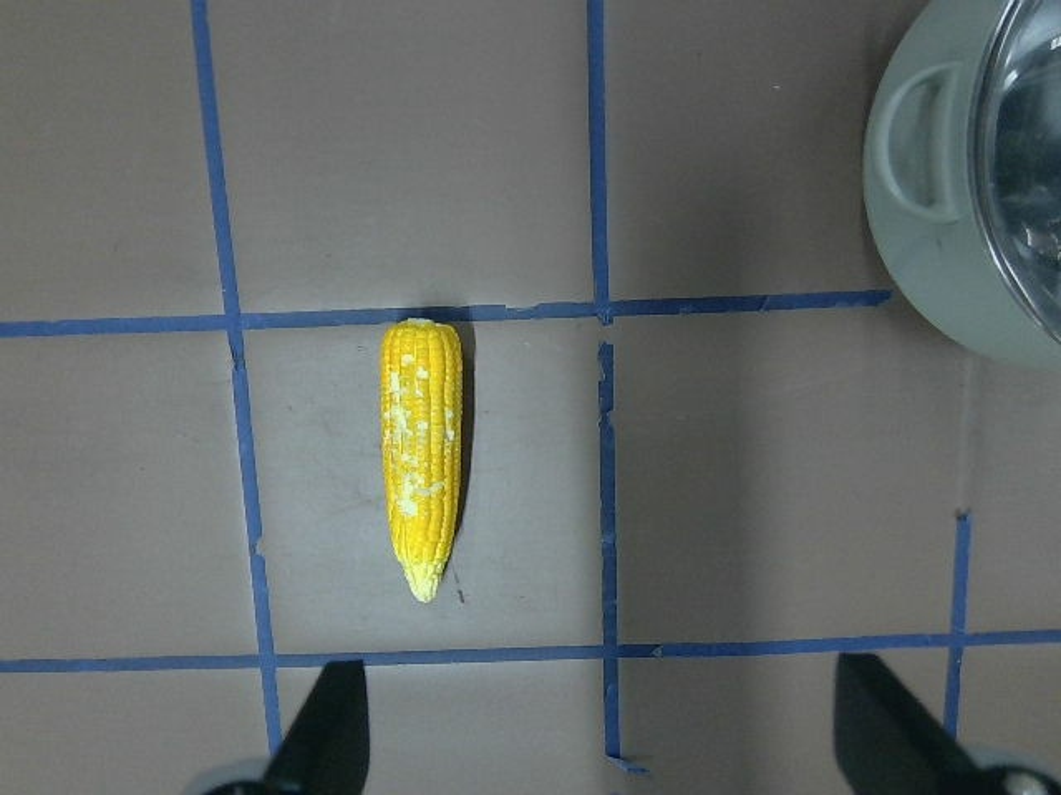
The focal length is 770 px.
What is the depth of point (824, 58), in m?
0.463
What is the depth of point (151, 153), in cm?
47.6
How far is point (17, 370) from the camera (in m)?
0.501
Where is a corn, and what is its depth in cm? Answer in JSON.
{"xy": [421, 348], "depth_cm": 45.1}
